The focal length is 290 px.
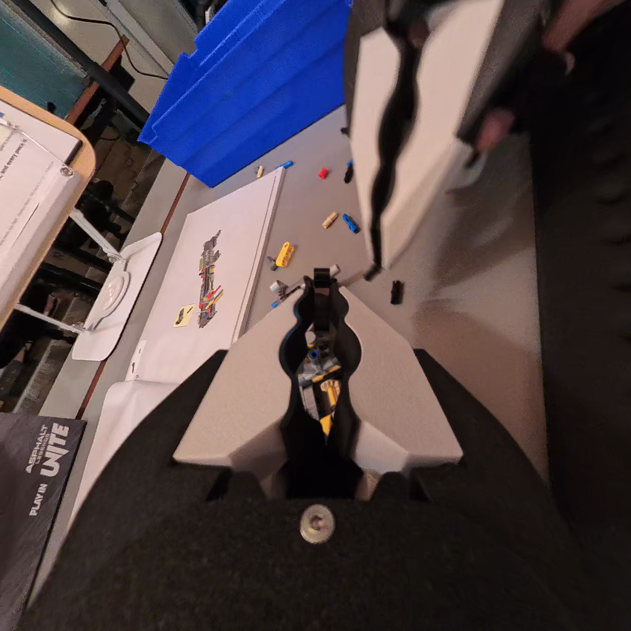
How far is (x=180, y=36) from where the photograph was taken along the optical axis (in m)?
4.47

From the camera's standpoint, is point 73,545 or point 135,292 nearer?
point 73,545

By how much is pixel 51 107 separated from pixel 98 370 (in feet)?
9.16

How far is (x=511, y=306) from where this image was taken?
0.15 m

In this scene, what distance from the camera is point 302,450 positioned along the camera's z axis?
0.18 m

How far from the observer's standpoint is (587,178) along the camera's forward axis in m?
0.14

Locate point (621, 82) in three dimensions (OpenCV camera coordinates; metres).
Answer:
(0.154, -0.117, 0.145)

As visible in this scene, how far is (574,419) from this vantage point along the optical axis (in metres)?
0.11

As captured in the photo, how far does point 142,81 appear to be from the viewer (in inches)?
157.33

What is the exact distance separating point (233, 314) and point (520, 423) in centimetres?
23.9

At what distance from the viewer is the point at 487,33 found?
0.323 ft

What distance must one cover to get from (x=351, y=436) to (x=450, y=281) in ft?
0.45

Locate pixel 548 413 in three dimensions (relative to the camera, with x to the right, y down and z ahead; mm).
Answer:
(97, 41, 116)

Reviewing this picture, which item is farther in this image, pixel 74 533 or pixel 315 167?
pixel 315 167

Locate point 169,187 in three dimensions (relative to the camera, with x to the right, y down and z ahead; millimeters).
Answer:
(-288, -251, 583)

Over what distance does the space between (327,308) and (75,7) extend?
5.47 m

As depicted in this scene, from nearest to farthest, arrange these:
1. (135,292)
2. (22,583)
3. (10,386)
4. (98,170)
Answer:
(22,583)
(135,292)
(10,386)
(98,170)

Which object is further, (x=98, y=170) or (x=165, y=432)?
(x=98, y=170)

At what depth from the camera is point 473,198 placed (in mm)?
189

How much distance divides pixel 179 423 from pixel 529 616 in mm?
74

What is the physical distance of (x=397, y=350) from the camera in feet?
0.31

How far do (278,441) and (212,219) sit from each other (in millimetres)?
387

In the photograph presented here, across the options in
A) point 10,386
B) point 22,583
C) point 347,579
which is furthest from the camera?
point 10,386
